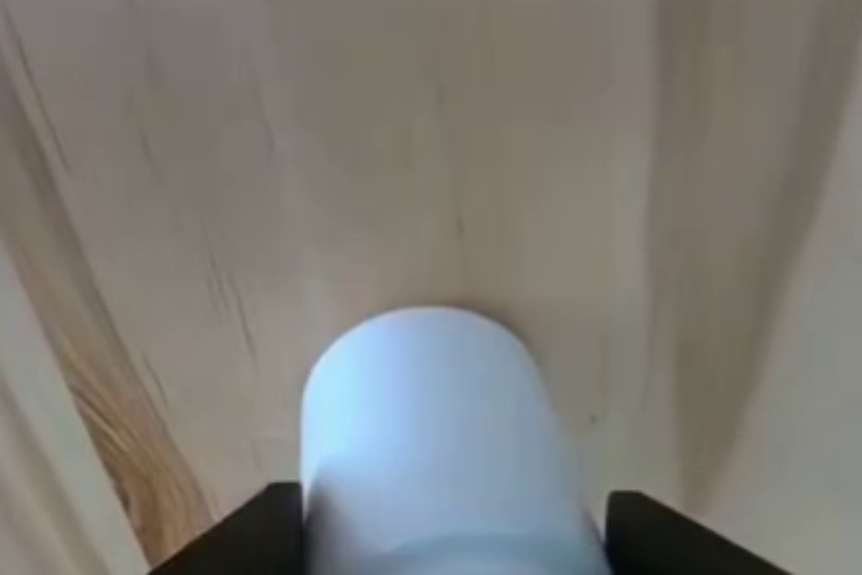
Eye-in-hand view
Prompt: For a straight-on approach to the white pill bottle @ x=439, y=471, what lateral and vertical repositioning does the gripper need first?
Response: Left by 0.004 metres, up by 0.012 metres

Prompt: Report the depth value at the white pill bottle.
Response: 0.100 metres

